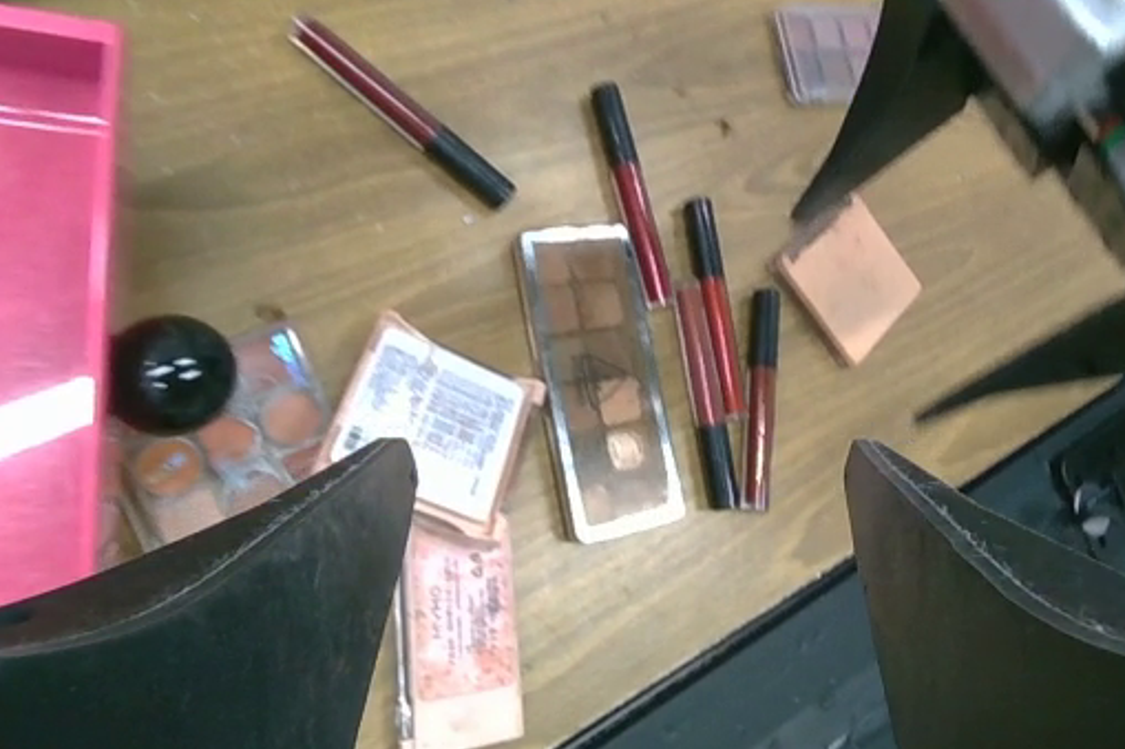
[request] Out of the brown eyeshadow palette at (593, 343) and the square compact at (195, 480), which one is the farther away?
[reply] The brown eyeshadow palette
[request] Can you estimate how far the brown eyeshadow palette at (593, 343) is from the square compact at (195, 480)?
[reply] 15.6 cm
